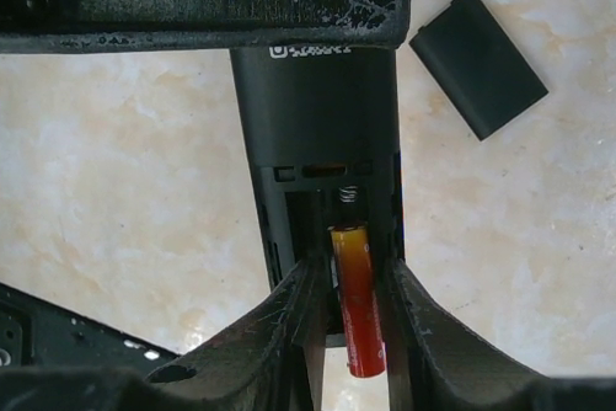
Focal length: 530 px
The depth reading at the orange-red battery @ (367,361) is 150 mm.
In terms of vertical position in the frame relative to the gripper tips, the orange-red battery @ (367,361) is further down.
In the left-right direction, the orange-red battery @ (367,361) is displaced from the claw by 4 mm right.
